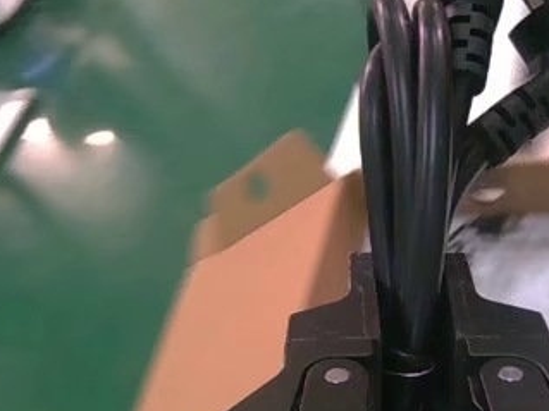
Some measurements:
Q1. What depth would a depth sensor at the camera report for the point at (52, 93), in centimeters? Format: JSON
A1. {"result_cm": 212}

Q2. From where this photo was taken, how far away is the point at (233, 336), in centimeters? Format: JSON
A2. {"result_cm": 55}

Q3. The point at (281, 49) or the point at (81, 410), which one's closer? Format: JSON
A3. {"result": "point at (81, 410)"}

Q4. At what distance from the camera does the point at (73, 33) appear, in centimeters? Format: JSON
A4. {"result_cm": 227}

Q5. Tell me the distance from the viewpoint to the point at (212, 155). Measure in centimeters. Format: JSON
A5. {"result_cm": 178}

Q6. Guess how far the point at (112, 255) is from the lens. Measure in centimeters. Format: JSON
A6. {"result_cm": 170}

Q7. What's the distance between the point at (73, 33) and the point at (212, 155), in centimeters? Format: JSON
A7. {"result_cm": 75}

Q8. The point at (112, 255) is how far from the point at (81, 410), in centimeters? Format: JSON
A8. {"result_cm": 36}

